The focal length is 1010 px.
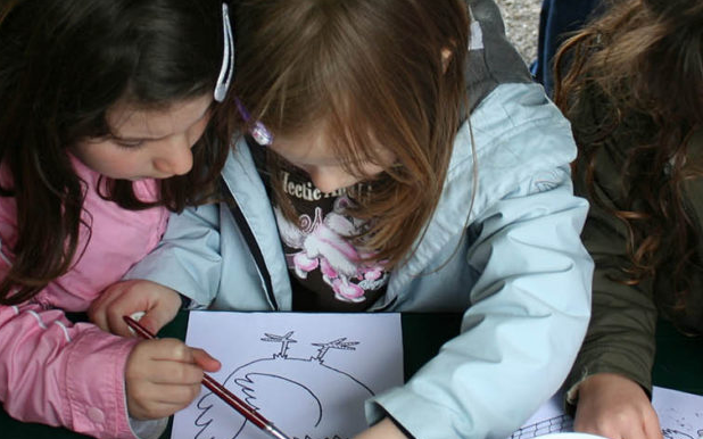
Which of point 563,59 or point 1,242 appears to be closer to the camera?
point 1,242

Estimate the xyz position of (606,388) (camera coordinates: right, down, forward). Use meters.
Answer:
(0.21, 0.14, 0.83)

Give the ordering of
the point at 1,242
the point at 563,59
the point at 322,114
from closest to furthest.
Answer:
the point at 322,114 < the point at 1,242 < the point at 563,59

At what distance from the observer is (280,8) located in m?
0.77

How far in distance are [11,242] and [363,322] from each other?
0.32 m

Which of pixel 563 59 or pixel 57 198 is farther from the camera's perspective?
pixel 563 59

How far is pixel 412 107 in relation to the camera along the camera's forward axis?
81 centimetres

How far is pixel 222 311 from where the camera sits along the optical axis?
976mm

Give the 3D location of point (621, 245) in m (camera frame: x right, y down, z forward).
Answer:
(0.27, 0.03, 0.98)

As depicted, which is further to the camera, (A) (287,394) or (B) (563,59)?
(B) (563,59)

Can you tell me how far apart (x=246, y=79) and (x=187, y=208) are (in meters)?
0.26

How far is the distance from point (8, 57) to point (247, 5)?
18 centimetres

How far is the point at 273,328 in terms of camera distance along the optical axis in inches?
37.2

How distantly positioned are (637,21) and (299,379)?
434 mm

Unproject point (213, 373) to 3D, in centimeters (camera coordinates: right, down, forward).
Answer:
(-12, 14, 91)

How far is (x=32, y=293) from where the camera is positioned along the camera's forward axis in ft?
3.03

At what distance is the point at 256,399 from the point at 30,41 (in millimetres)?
340

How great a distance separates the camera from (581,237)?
0.99 m

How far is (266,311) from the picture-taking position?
1023 mm

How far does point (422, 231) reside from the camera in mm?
924

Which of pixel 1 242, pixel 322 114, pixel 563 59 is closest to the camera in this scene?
pixel 322 114

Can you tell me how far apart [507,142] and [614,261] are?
18 centimetres

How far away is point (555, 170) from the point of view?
0.91 meters
